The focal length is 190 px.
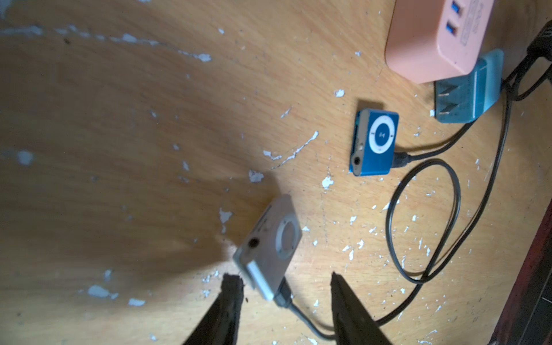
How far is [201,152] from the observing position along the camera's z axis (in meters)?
0.092

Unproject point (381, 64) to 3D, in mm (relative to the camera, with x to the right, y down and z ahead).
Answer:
(65, -68, 128)

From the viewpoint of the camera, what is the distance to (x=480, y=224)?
0.268 m

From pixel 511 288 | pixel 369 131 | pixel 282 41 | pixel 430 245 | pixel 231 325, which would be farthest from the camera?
pixel 511 288

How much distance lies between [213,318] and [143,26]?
4.11 inches

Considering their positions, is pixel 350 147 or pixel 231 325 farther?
pixel 350 147

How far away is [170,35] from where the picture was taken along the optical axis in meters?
0.077

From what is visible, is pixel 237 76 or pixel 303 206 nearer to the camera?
pixel 237 76

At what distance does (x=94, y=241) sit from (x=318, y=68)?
13.1 centimetres

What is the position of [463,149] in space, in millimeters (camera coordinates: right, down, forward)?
(188, -25, 201)

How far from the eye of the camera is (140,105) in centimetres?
7.8

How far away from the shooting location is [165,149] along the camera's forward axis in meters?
0.085

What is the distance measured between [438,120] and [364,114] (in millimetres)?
92

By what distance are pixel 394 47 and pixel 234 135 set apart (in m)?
0.113

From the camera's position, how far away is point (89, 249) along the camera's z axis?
81mm

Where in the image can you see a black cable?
[301,316]

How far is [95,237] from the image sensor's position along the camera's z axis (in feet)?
0.265

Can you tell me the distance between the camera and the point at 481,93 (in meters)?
0.141
